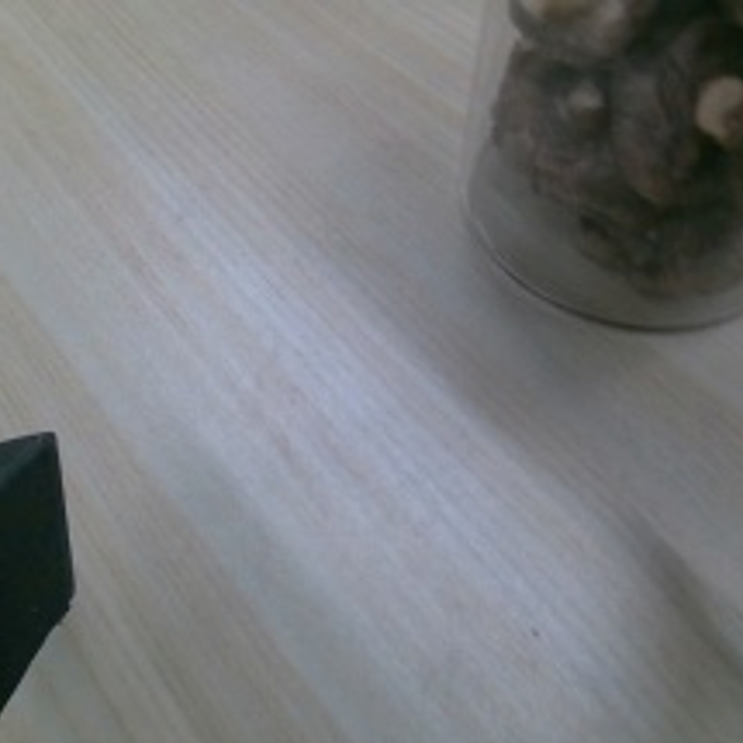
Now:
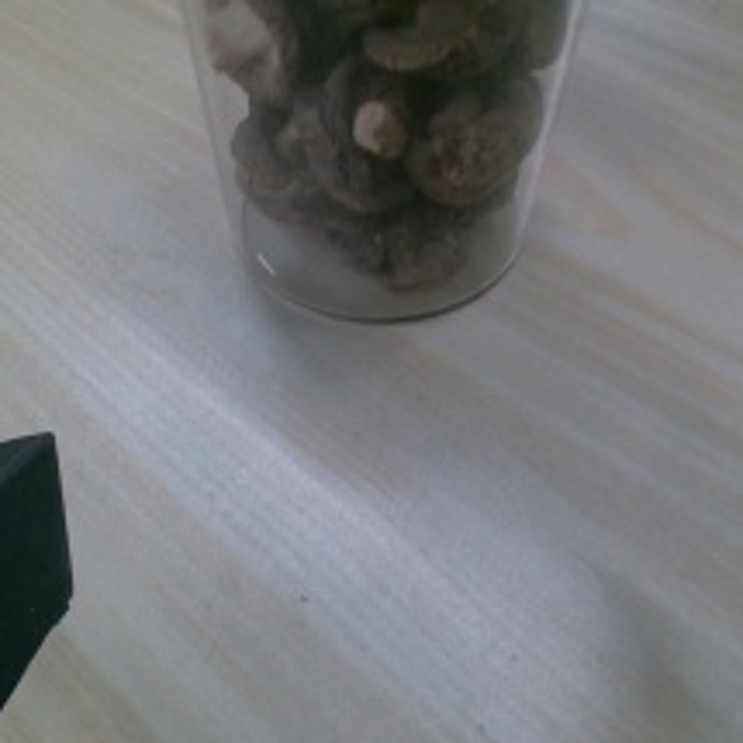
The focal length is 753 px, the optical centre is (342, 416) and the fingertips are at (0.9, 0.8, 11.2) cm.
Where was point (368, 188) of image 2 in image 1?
[686, 179]
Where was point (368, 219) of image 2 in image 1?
[651, 212]
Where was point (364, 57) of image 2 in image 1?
[726, 22]
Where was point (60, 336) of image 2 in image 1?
[268, 295]
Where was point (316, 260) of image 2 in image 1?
[554, 248]
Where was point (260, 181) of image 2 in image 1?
[547, 153]
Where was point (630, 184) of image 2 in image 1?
out of view
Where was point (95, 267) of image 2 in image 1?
[307, 223]
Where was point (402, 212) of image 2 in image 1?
[688, 209]
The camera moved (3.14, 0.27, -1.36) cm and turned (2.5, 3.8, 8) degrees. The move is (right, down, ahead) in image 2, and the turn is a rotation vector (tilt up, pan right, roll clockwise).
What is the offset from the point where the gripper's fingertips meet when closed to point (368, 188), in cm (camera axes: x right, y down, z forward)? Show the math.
Match in image 1: (686, 179)
Lens distortion: small
With the camera's turn undone = (686, 179) rotated by (-2.5, -3.8, -8) degrees = (591, 180)
Shift in x = 591 − 368 = 223 px
Pixels from centre = 591 − 342 = 249 px
Depth = (focal length × move right − pixels from centre × move ahead) ÷ shift = (753 × 3.14 − 249 × (-1.36)) ÷ 223 = (2364.42 − (-338.64)) ÷ 223 = 2703.06 ÷ 223 = 12.1 cm
Right of the camera = (x − centre x) × depth ÷ focal length = (368 − 342) × 12.1 ÷ 753 = 0.4 cm
Down from the camera = (y − centre y) × depth ÷ focal length = (188 − 416) × 12.1 ÷ 753 = -3.7 cm
From the fingertips = (right, down, depth) − fingertips = (0.4, -3.7, 12.1) − (0.9, 0.8, 11.2) = (-0.5, -4.5, 0.9) cm
Would the fingertips close on that exact spot? no
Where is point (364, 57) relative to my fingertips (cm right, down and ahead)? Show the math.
Match in image 1: (726, 22)
Lens distortion: small
With the camera's turn undone = (726, 22) rotated by (-2.5, -3.8, -8) degrees = (605, 30)
Shift in x = 605 − 364 = 241 px
Pixels from centre = 605 − 342 = 263 px
Depth = (focal length × move right − pixels from centre × move ahead) ÷ shift = (753 × 3.14 − 263 × (-1.36)) ÷ 241 = (2364.42 − (-357.68)) ÷ 241 = 2722.1 ÷ 241 = 11.3 cm
Right of the camera = (x − centre x) × depth ÷ focal length = (364 − 342) × 11.3 ÷ 753 = 0.3 cm
Down from the camera = (y − centre y) × depth ÷ focal length = (57 − 416) × 11.3 ÷ 753 = -5.4 cm
From the fingertips = (right, down, depth) − fingertips = (0.3, -5.4, 11.3) − (0.9, 0.8, 11.2) = (-0.6, -6.2, 0.1) cm
Would the fingertips close on that exact spot? no
